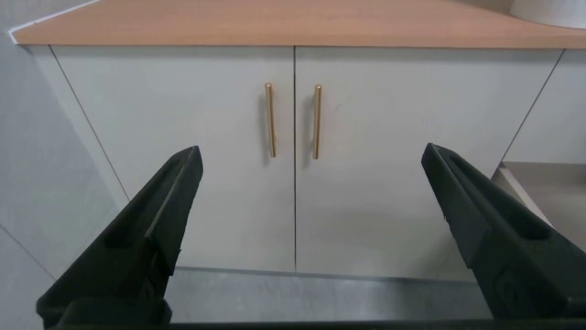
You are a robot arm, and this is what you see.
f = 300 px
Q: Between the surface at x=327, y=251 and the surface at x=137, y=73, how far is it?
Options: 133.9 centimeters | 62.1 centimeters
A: 62.1 centimeters
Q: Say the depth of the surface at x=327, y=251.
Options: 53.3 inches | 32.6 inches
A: 32.6 inches
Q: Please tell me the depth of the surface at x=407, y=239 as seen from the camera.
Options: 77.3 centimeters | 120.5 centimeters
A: 77.3 centimeters
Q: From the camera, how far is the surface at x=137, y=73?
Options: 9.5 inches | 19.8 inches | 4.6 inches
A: 19.8 inches
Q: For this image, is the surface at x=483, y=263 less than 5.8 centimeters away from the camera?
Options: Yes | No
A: No
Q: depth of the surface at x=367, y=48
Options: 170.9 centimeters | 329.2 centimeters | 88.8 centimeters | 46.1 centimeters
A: 46.1 centimeters
